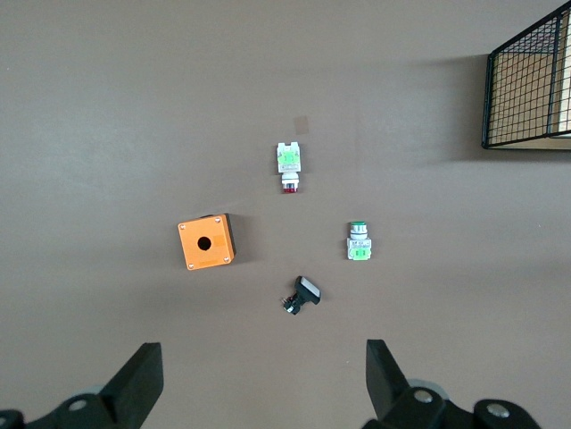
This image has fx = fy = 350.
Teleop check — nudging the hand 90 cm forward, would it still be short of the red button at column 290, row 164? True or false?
false
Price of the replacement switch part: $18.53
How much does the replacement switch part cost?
The replacement switch part costs $18.53.
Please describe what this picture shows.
A few small parts lie spread out on a plain grey-brown surface, including an orange box with a hole, two white and green pieces, and a small black piece. Part of a black wire basket shows at the upper right. Two black gripper fingers reach in from the bottom edge.
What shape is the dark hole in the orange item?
The hole is round.
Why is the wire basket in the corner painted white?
It isn't white; its wire is black.
